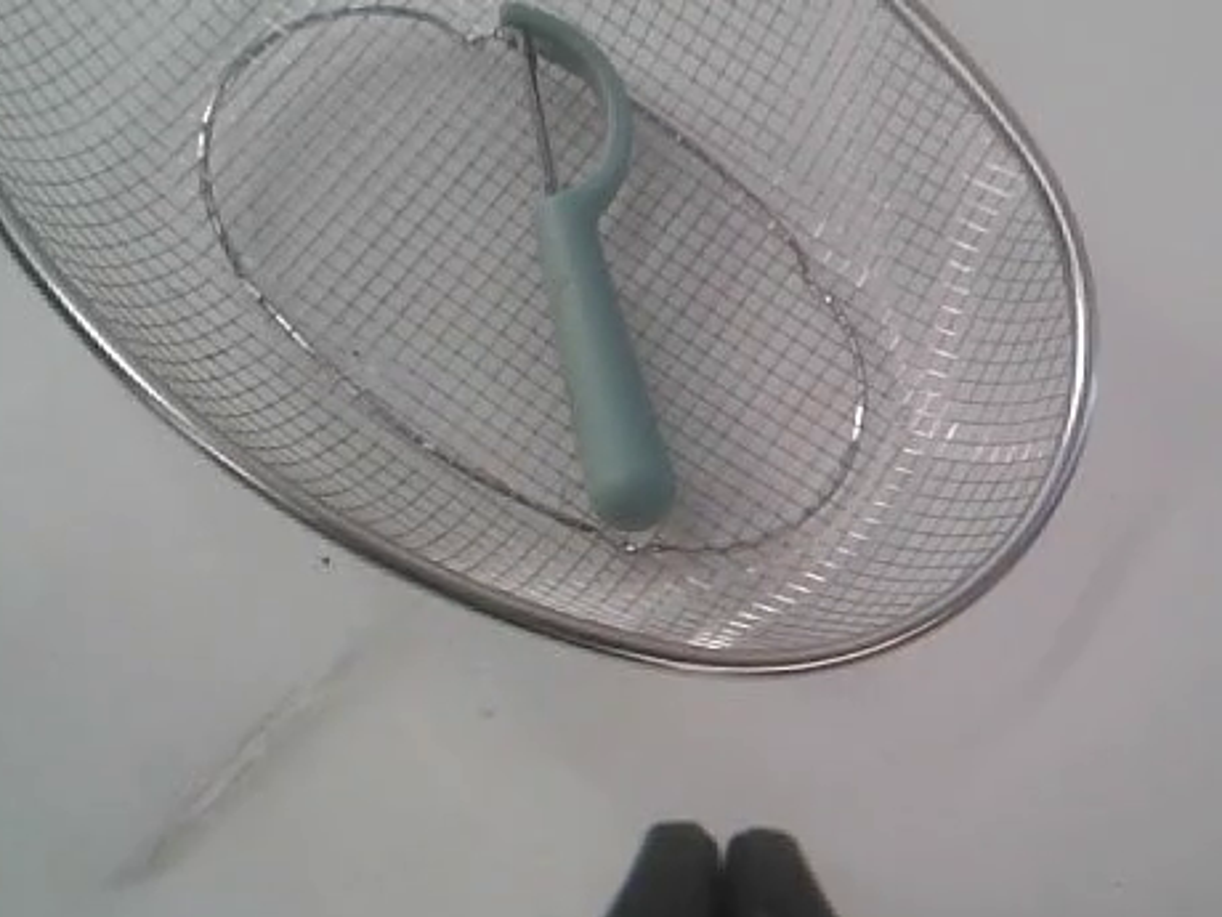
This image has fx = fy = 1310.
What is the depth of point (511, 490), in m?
0.365
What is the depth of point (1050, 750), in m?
0.376
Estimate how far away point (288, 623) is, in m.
0.355
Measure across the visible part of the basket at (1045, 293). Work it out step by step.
True size ~ 24.1 cm
Opposite edges: (81, 337), (1087, 337)
Size in pixels = 1087 - 81 = 1006 px
